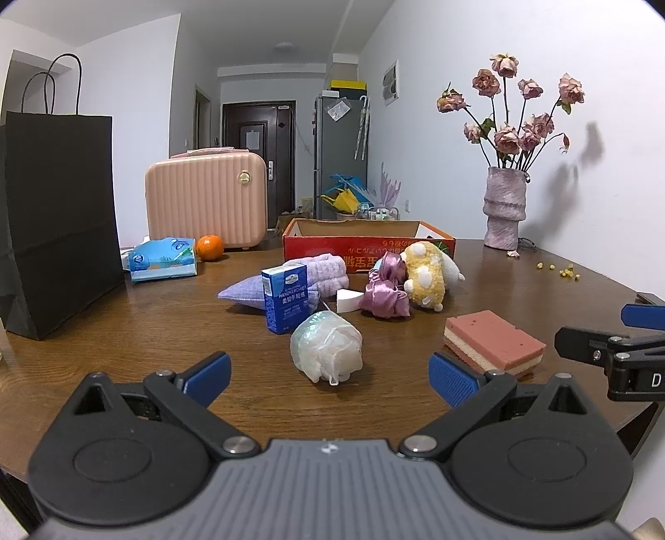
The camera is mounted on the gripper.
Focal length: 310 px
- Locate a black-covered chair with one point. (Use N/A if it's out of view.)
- N/A
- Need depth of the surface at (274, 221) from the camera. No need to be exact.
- 4979 mm
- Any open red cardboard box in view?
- yes
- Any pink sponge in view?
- yes
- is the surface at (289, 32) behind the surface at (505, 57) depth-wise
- yes
